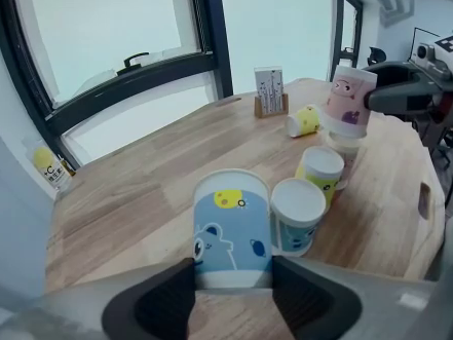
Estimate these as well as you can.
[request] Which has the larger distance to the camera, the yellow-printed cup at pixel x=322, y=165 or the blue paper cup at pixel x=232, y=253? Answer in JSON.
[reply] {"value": "yellow-printed cup"}
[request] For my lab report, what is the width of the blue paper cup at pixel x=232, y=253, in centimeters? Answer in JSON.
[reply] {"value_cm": 5.0}
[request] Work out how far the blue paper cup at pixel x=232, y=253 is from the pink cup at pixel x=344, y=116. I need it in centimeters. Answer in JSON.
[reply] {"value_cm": 19.6}
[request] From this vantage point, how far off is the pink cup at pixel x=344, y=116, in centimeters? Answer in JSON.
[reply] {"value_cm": 15.5}
